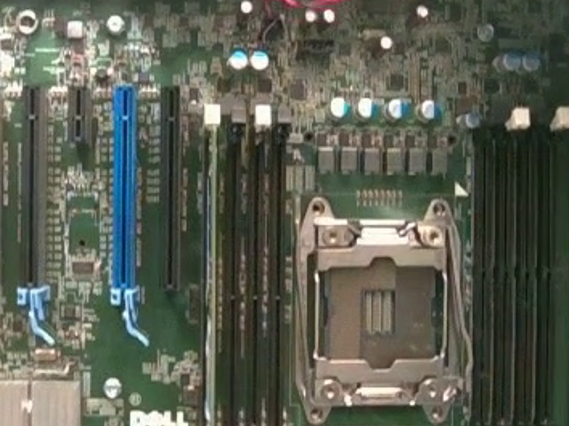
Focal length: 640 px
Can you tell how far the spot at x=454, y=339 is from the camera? 304 mm
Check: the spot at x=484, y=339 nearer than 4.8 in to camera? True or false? False
